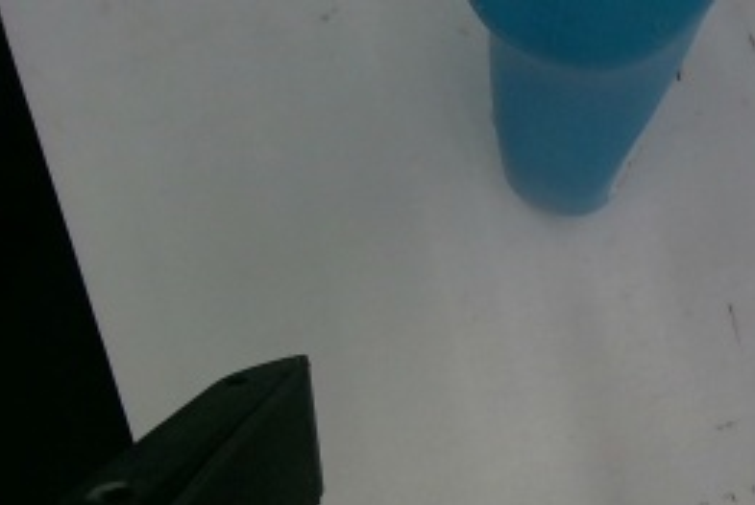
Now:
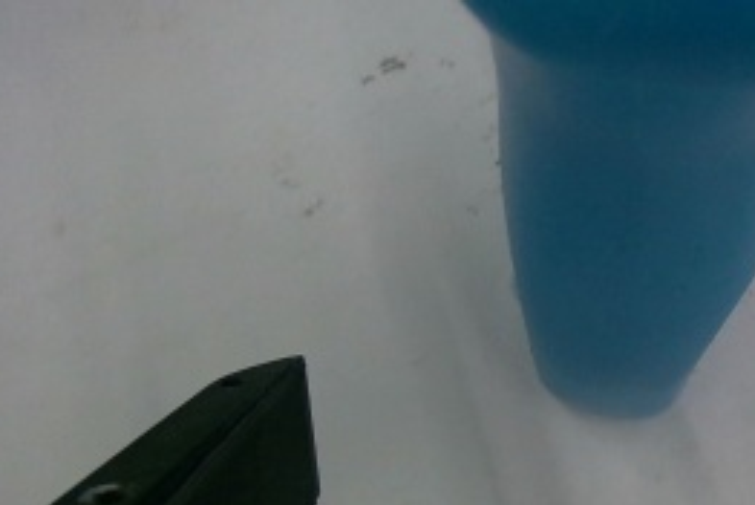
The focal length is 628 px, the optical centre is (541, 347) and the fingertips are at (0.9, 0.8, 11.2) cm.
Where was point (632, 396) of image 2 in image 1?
[575, 198]
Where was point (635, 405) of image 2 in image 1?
[574, 206]
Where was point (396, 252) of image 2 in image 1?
[397, 63]
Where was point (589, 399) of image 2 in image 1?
[543, 198]
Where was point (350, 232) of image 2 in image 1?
[358, 40]
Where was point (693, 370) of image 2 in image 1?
[614, 186]
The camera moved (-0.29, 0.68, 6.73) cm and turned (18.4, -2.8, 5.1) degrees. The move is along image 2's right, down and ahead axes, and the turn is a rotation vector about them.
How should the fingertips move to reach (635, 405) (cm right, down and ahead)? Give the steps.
Match in image 1: (574, 206)
Lens distortion: small
With the camera's turn undone = (574, 206) rotated by (-18.4, 2.8, -5.1) degrees = (601, 406)
Shift in x = 601 - 635 = -34 px
Pixels from centre = 601 - 541 = 60 px
Depth = (focal length * move right - pixels from centre * move ahead) / shift = (628 * (-0.29) - 60 * 6.73) / (-34) = (-182.12 - 403.8) / (-34) = -585.92 / (-34) = 17.2 cm
Right of the camera = (x - centre x) * depth / focal length = (635 - 541) * 17.2 / 628 = 2.6 cm
Down from the camera = (y - centre y) * depth / focal length = (405 - 347) * 17.2 / 628 = 1.6 cm
Offset = (right, down, depth) - fingertips = (2.6, 1.6, 17.2) - (0.9, 0.8, 11.2) = (1.7, 0.8, 6.0) cm
Between the fingers? no
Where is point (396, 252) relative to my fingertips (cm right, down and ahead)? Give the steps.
Match in image 1: (397, 63)
Lens distortion: small
With the camera's turn undone = (397, 63) rotated by (-18.4, 2.8, -5.1) degrees = (426, 294)
Shift in y = 294 - 252 = 42 px
Pixels from centre = 294 - 347 = -53 px
Depth = (focal length * move down - pixels from centre * move ahead) / shift = (628 * 0.68 - (-53) * 6.73) / 42 = (427.04 - (-356.69)) / 42 = 783.73 / 42 = 18.7 cm
Right of the camera = (x - centre x) * depth / focal length = (396 - 541) * 18.7 / 628 = -4.3 cm
Down from the camera = (y - centre y) * depth / focal length = (252 - 347) * 18.7 / 628 = -2.8 cm
Offset = (right, down, depth) - fingertips = (-4.3, -2.8, 18.7) - (0.9, 0.8, 11.2) = (-5.2, -3.6, 7.5) cm
Between the fingers? no
